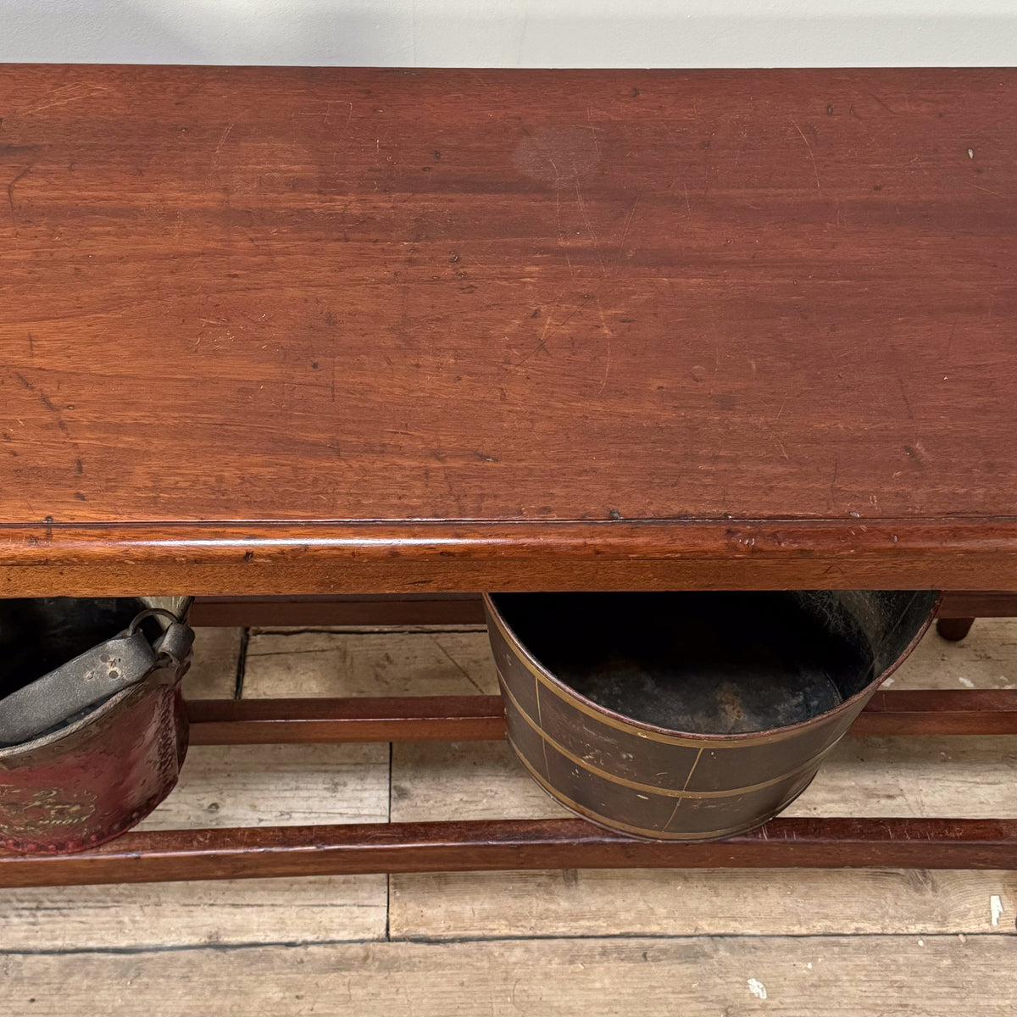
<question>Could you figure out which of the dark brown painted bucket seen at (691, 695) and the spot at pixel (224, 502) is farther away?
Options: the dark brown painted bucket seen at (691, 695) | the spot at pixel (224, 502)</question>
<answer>the dark brown painted bucket seen at (691, 695)</answer>
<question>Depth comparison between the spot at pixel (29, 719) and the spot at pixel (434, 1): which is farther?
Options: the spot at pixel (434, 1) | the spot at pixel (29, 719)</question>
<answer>the spot at pixel (434, 1)</answer>
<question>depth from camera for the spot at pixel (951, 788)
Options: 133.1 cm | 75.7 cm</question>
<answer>133.1 cm</answer>
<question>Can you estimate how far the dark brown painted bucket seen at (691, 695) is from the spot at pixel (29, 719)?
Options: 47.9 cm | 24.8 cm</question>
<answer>47.9 cm</answer>
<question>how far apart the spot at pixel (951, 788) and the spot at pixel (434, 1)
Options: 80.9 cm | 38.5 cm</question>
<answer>80.9 cm</answer>
